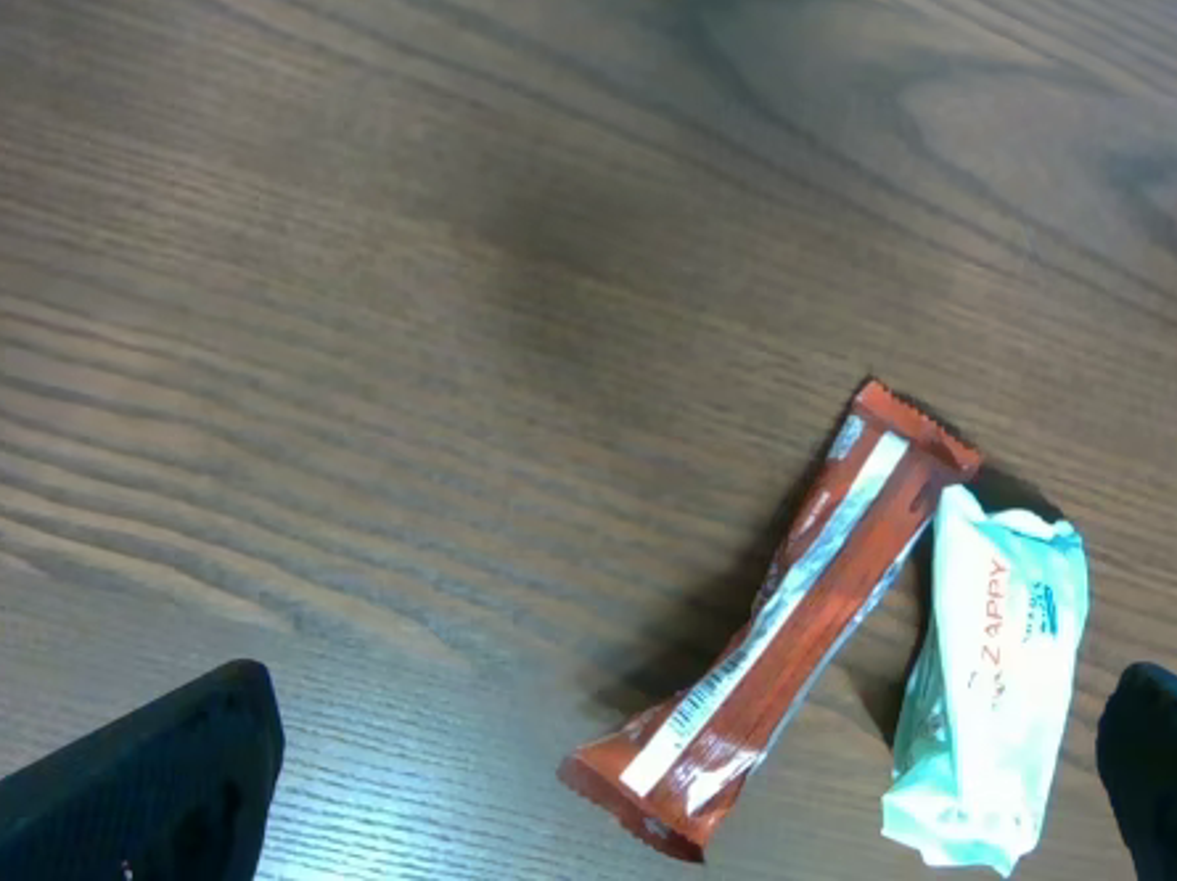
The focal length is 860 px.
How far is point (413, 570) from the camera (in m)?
0.284
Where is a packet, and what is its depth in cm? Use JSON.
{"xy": [979, 734], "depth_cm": 26.3}
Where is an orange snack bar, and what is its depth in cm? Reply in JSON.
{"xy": [662, 773], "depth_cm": 25.3}
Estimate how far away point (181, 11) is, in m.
0.294
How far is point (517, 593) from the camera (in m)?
0.289
